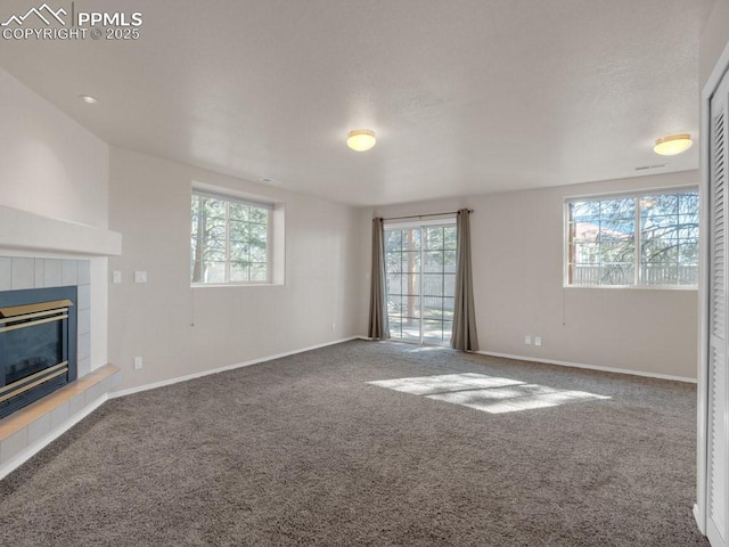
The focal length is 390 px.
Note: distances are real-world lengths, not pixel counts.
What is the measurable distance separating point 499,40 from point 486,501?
2.53 meters

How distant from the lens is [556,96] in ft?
9.02

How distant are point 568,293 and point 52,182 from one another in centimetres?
594

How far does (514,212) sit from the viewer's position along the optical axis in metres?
5.89

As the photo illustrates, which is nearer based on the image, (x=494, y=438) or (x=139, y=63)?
(x=139, y=63)

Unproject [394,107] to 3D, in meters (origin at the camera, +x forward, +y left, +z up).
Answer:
(2.94, -0.23, 1.26)

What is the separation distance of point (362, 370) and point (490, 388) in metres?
1.60

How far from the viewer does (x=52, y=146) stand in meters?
3.01

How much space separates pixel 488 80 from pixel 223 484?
9.89 ft

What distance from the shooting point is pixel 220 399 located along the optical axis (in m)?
3.83

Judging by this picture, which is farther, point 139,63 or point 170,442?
point 170,442

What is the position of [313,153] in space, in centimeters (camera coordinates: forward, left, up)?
(409, 54, 127)

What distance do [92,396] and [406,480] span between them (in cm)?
260

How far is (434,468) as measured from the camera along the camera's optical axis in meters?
2.51

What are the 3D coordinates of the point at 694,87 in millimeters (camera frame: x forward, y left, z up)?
(2605, -2230, 1259)

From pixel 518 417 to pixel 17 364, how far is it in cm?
390

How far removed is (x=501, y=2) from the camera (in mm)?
1783

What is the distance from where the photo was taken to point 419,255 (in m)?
6.97

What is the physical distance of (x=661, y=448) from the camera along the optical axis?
2.84 metres

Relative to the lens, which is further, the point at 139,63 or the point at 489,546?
the point at 139,63

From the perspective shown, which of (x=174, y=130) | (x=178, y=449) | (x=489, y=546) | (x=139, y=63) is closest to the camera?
(x=489, y=546)

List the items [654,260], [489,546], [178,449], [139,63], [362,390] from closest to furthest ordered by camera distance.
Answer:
[489,546] → [139,63] → [178,449] → [362,390] → [654,260]

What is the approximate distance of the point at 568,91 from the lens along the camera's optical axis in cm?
268
